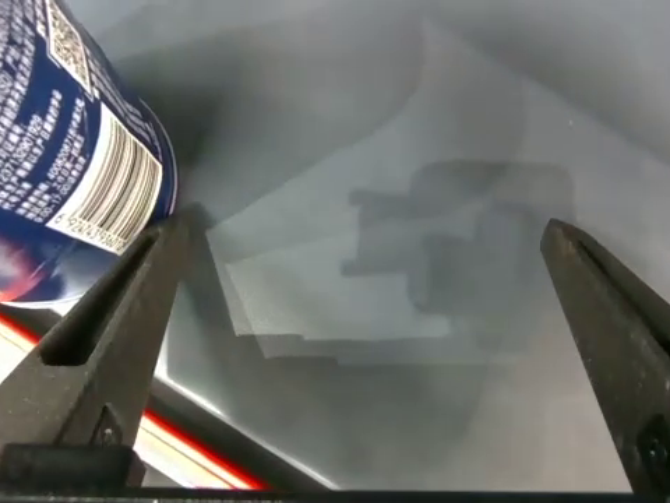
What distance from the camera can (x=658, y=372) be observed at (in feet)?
0.261

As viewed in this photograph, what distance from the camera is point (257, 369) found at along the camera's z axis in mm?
136

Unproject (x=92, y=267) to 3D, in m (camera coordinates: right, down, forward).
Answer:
(-0.063, 0.004, 0.119)

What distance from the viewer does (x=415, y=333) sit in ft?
0.442

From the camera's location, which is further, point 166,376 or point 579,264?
point 166,376

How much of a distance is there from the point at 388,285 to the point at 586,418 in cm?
6.9

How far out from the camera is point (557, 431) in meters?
0.133

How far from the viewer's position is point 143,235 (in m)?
0.118

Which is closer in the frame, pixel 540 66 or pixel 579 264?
pixel 579 264

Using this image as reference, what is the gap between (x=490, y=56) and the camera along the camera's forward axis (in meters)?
0.155

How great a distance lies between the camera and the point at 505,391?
134 millimetres

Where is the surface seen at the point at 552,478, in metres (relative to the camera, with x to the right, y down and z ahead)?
(0.062, 0.065, 0.131)

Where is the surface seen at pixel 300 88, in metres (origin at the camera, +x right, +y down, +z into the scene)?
(-0.011, -0.052, 0.147)

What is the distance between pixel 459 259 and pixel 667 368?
2.61 inches

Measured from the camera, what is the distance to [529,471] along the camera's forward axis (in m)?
0.131

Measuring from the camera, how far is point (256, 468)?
13.4 centimetres

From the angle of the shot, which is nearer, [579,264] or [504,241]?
[579,264]

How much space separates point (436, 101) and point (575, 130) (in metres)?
0.047

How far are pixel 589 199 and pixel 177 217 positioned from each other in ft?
0.420

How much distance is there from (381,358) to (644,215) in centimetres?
9.7
